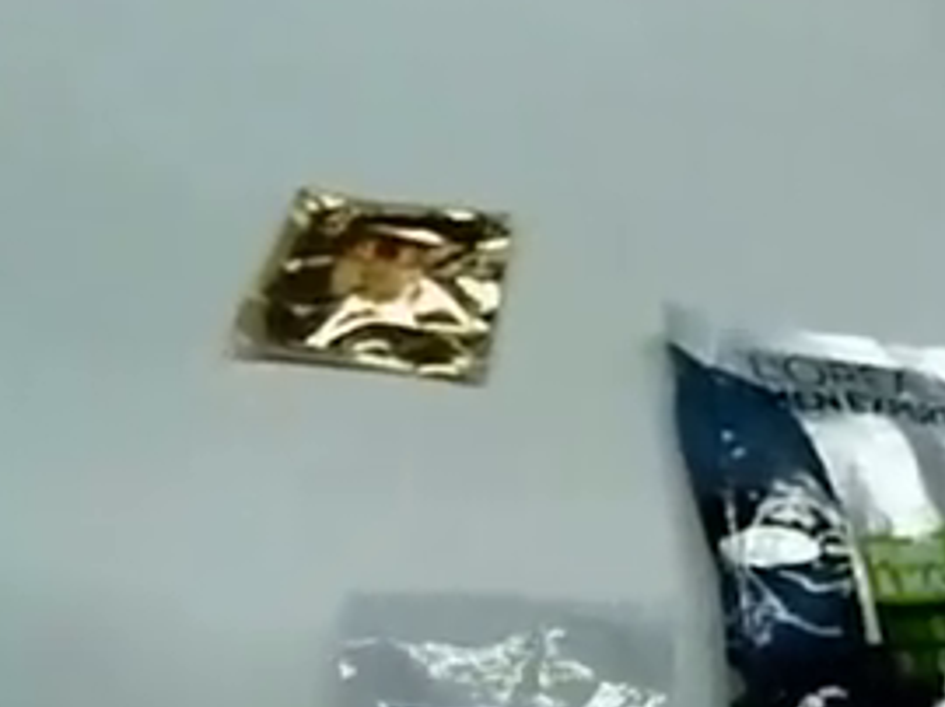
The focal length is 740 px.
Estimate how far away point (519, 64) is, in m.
0.259
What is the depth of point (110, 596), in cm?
13.7
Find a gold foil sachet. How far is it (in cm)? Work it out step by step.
Pixel: (369, 285)
Endpoints: (265, 271), (498, 299)
Apparent size = sqrt((498 - 265)^2 + (299 - 271)^2) = 235 px
Actual size: about 6.3 cm
Depth = focal length * actual size / apparent size = 740 * 6.3 / 235 = 19.8 cm
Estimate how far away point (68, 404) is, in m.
0.160
